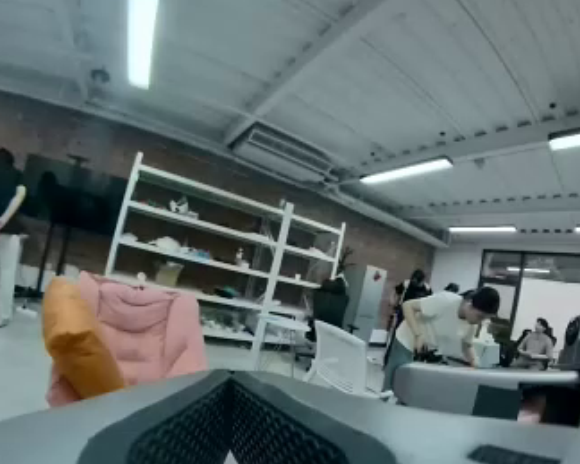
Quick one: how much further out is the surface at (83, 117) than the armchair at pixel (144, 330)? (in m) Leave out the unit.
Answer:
1.59
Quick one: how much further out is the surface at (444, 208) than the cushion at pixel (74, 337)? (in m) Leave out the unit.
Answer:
4.48
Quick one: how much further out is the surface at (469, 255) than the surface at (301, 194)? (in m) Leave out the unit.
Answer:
1.37
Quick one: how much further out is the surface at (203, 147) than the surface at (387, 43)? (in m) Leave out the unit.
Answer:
1.74
